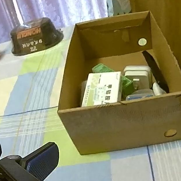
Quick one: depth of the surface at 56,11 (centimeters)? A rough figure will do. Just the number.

170

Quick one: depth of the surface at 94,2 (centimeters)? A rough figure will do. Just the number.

162

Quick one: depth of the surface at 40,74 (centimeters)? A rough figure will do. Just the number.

67

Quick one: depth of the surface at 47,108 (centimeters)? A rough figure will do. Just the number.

55

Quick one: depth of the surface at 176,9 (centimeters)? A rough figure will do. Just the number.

83

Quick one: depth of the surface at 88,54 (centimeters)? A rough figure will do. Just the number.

65

